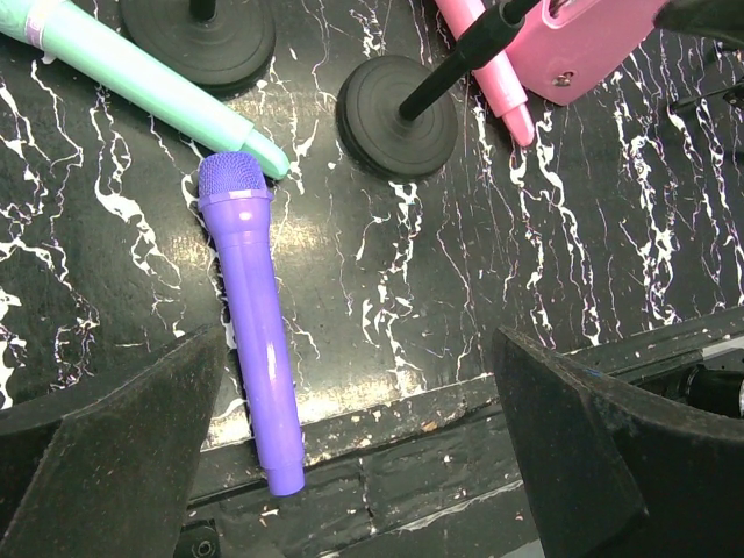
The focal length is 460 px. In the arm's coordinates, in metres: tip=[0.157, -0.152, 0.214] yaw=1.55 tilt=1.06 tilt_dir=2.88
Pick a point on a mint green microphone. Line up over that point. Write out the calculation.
Mint green microphone: at (55, 26)
Going straight down, the gripper lands at: (261, 342)
Offset right in the image ≈ -0.133 m
Offset up in the image ≈ 0.188 m
Image right, in the arm's axes = (cos(yaw), sin(yaw)) = (cos(1.55), sin(1.55)) = (0.021, 1.000)
Image up, in the arm's axes = (-sin(yaw), cos(yaw)) = (-1.000, 0.021)
Move = offset right × image right + offset up × image up = -0.133 × (0.021, 1.000) + 0.188 × (-1.000, 0.021) = (-0.191, -0.129) m
Target = tip + move = (0.157, -0.152) + (-0.191, -0.129) = (-0.034, -0.281) m
Length of the move = √((-0.191)² + (-0.129)²) = 0.230 m
Lined up before the move (within 0.02 m)? 0.230 ≥ 0.02, so no
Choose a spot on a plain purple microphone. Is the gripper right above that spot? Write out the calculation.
Plain purple microphone: at (236, 198)
Going straight down, the gripper lands at: (261, 342)
Offset right in the image ≈ -0.022 m
Offset up in the image ≈ 0.092 m
Image right, in the arm's axes = (cos(yaw), sin(yaw)) = (cos(1.55), sin(1.55)) = (0.021, 1.000)
Image up, in the arm's axes = (-sin(yaw), cos(yaw)) = (-1.000, 0.021)
Move = offset right × image right + offset up × image up = -0.022 × (0.021, 1.000) + 0.092 × (-1.000, 0.021) = (-0.092, -0.020) m
Target = tip + move = (0.157, -0.152) + (-0.092, -0.020) = (0.065, -0.172) m
Length of the move = √((-0.092)² + (-0.020)²) = 0.094 m
Lined up (within 0.02 m)? 0.094 ≥ 0.02, so no
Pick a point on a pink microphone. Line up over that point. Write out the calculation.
Pink microphone: at (500, 84)
Going straight down, the gripper lands at: (261, 342)
Offset right in the image ≈ 0.203 m
Offset up in the image ≈ 0.232 m
Image right, in the arm's axes = (cos(yaw), sin(yaw)) = (cos(1.55), sin(1.55)) = (0.021, 1.000)
Image up, in the arm's axes = (-sin(yaw), cos(yaw)) = (-1.000, 0.021)
Move = offset right × image right + offset up × image up = 0.203 × (0.021, 1.000) + 0.232 × (-1.000, 0.021) = (-0.228, 0.208) m
Target = tip + move = (0.157, -0.152) + (-0.228, 0.208) = (-0.071, 0.056) m
Length of the move = √((-0.228)² + 0.208²) = 0.309 m
Lined up before the move (within 0.02 m)? 0.309 ≥ 0.02, so no
